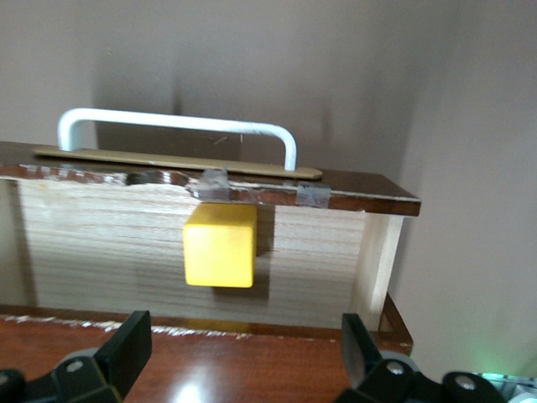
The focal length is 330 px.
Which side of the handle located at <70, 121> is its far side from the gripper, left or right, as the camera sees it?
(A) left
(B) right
A
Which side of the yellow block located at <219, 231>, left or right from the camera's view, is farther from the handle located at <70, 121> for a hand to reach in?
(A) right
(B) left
A
